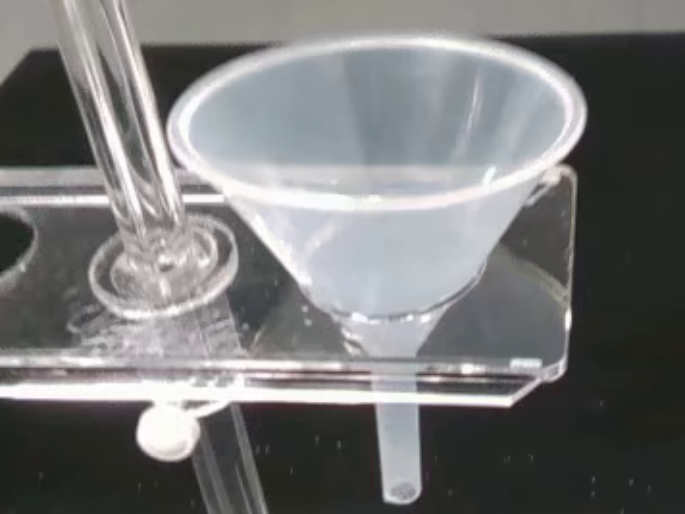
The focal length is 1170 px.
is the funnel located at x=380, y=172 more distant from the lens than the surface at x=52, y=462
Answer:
no
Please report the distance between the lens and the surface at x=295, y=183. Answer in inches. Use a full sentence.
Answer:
The depth of the surface at x=295, y=183 is 10.7 inches.
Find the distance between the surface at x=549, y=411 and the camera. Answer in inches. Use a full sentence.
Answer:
The distance between the lens and the surface at x=549, y=411 is 19.1 inches.
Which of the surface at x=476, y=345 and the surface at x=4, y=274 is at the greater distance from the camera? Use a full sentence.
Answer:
Of the surface at x=476, y=345 and the surface at x=4, y=274, the camera is farther from the surface at x=4, y=274.
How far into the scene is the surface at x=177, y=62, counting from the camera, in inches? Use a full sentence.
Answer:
The distance from the camera to the surface at x=177, y=62 is 30.3 inches.
